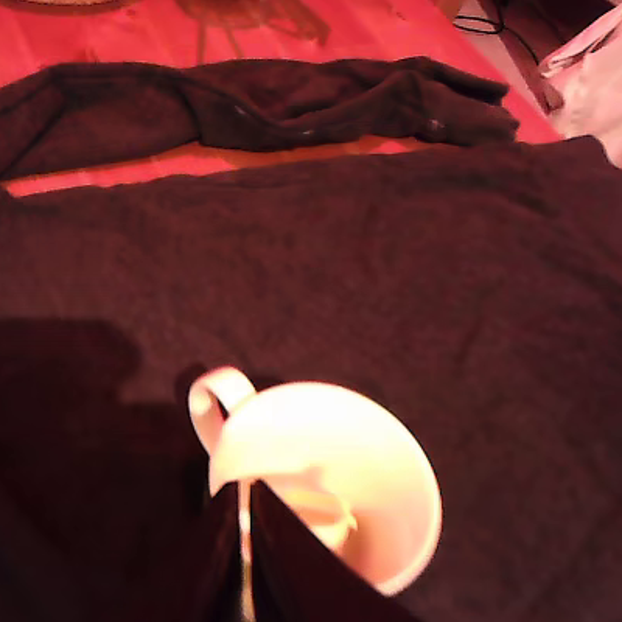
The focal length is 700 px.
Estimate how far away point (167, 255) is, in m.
0.399
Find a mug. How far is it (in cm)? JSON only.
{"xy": [342, 462], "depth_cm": 28.4}
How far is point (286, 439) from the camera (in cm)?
27.7
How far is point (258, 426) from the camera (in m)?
0.265
